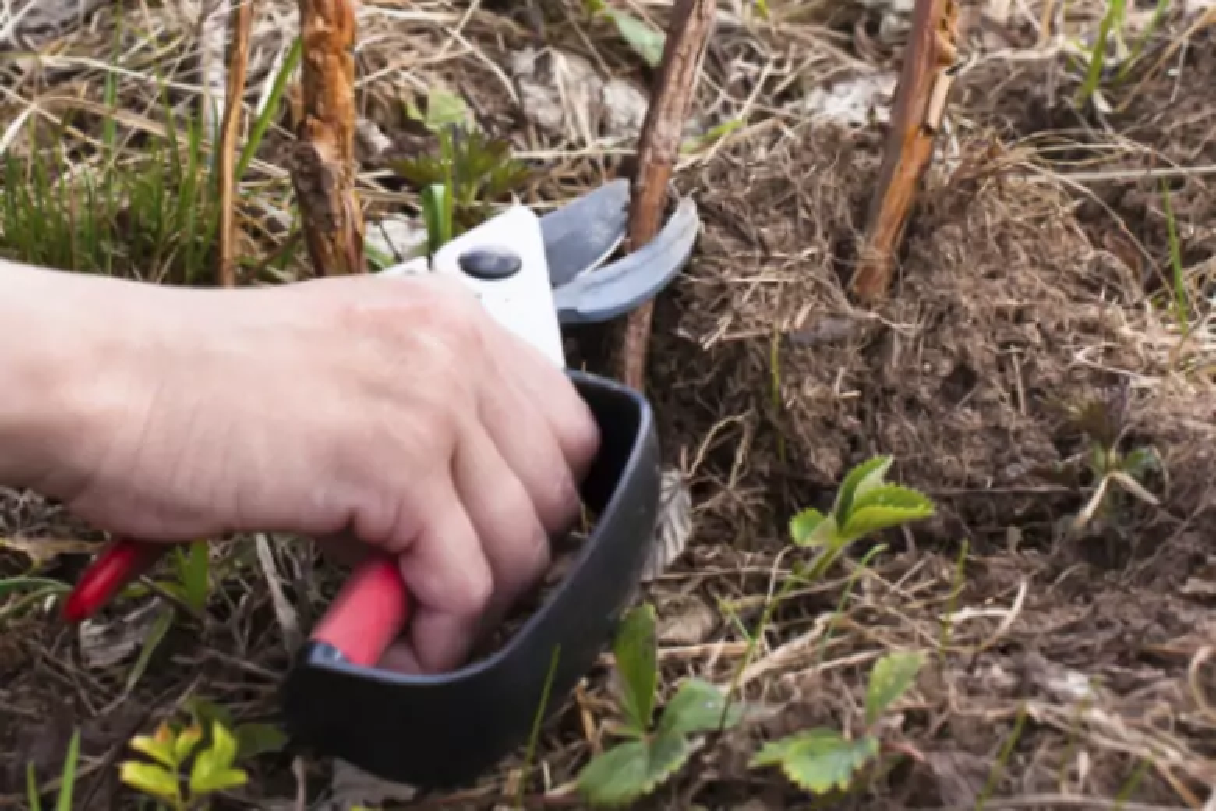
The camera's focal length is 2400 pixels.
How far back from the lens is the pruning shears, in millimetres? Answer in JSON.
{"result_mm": 631}

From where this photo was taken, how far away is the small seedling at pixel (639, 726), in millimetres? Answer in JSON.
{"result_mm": 640}

